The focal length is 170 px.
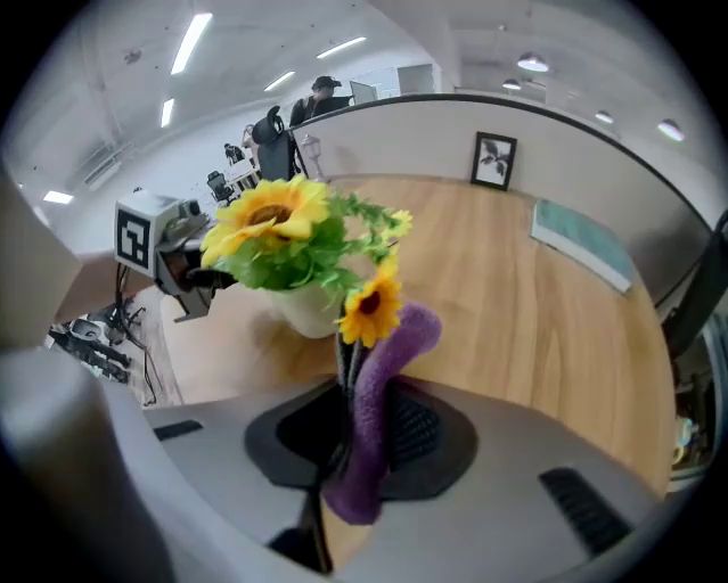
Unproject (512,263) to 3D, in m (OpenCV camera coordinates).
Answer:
(0.231, -0.042, 0.216)

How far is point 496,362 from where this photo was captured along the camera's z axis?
0.482 ft

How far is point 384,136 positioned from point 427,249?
1.583ft

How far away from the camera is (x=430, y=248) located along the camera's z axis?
0.26m

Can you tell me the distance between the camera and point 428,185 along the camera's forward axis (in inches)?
16.91

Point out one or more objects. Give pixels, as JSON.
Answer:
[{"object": "purple cloth", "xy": [381, 392]}, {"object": "small sunflower", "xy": [371, 302]}, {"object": "white pot", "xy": [299, 310]}]

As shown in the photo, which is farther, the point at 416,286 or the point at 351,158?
the point at 351,158

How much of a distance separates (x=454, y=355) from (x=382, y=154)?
644 mm

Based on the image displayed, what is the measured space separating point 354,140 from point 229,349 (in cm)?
71.5

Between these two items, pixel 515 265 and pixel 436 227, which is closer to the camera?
pixel 515 265

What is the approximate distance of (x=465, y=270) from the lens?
0.737 ft

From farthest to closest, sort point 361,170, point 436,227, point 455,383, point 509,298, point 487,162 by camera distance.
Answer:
1. point 361,170
2. point 487,162
3. point 436,227
4. point 509,298
5. point 455,383

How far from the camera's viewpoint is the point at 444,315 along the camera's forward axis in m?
0.19

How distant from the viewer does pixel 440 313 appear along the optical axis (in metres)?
0.19

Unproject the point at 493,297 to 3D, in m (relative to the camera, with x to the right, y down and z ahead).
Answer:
(0.168, 0.009, 0.191)

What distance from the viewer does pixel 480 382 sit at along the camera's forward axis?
14.1cm

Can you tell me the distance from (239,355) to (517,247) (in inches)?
18.69

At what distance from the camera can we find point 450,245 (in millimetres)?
261
